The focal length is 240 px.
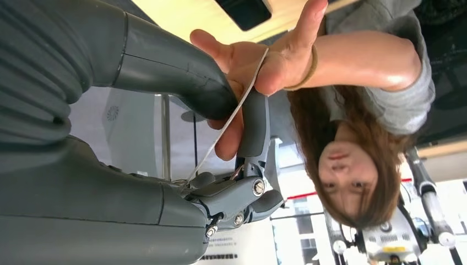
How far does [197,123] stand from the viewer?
9.760ft

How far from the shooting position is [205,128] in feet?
10.28

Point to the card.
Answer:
[230,118]
